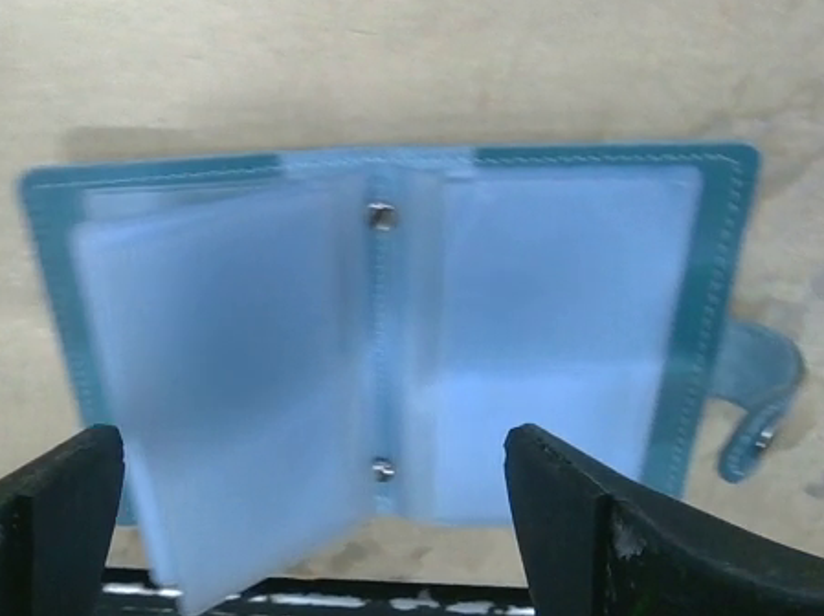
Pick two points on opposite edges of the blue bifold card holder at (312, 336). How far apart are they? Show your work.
Physical span ≈ 17.1 cm
Edge pixels: (80, 400), (741, 238)
Span in pixels = √((741 - 80)² + (400 - 238)²) = 681 px
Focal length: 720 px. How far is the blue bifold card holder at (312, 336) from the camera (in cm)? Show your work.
Distance = focal length · physical span / span in pixels = 720 · 17.1 / 681 = 18.1 cm
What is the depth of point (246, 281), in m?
0.160
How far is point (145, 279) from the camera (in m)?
0.153
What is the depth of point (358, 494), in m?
0.202
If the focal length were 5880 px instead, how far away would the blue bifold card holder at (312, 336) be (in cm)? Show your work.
Distance = focal length · physical span / span in pixels = 5880 · 17.1 / 681 = 147.6 cm
